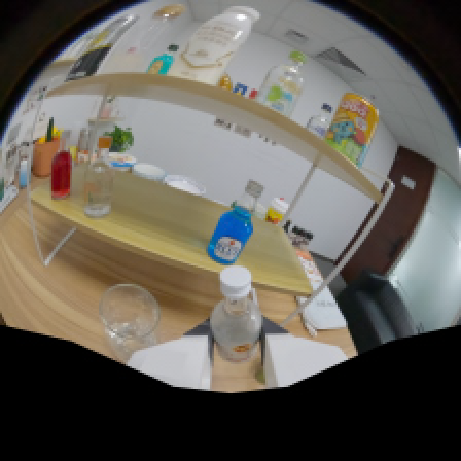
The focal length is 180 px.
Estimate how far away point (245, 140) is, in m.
1.75
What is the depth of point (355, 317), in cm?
124.8
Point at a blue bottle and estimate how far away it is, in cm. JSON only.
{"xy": [233, 227], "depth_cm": 18.8}
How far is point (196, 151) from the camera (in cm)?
178.6
